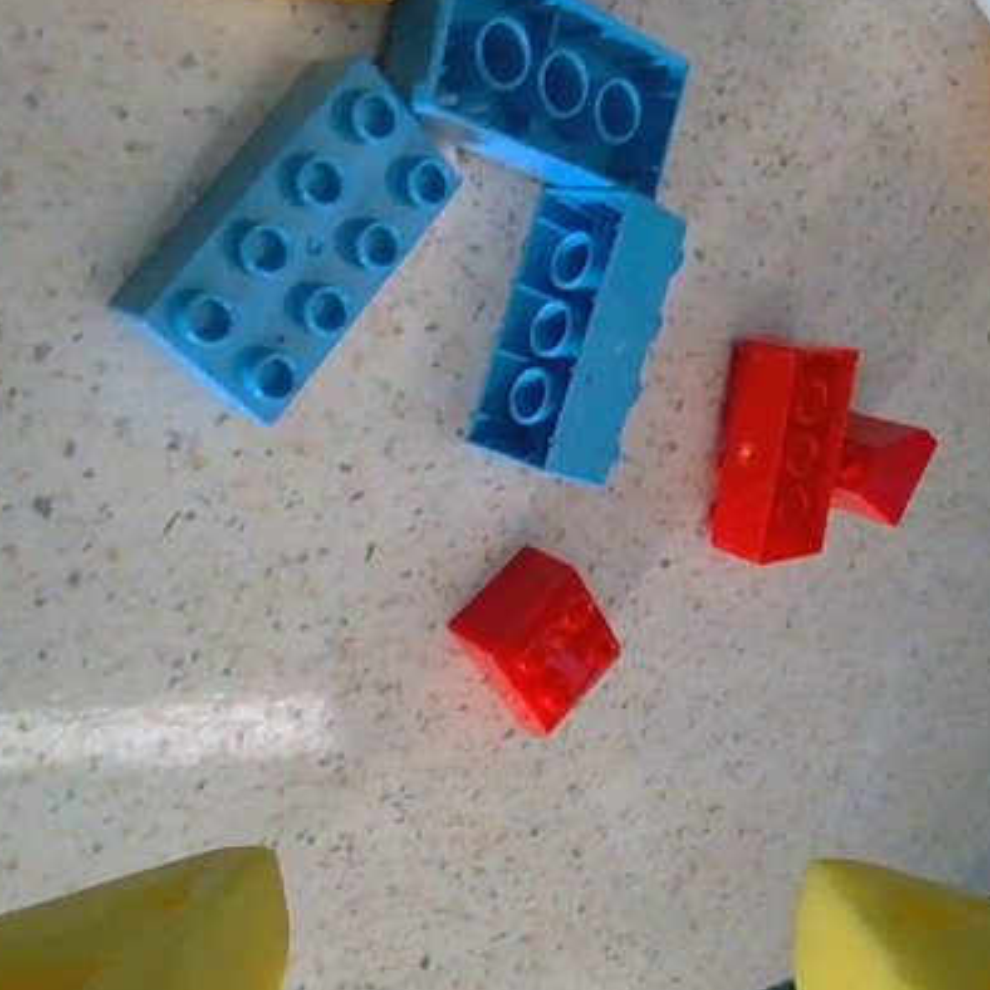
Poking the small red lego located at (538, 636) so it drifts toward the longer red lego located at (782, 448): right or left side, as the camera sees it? Left
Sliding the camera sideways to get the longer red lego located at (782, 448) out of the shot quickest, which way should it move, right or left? Left
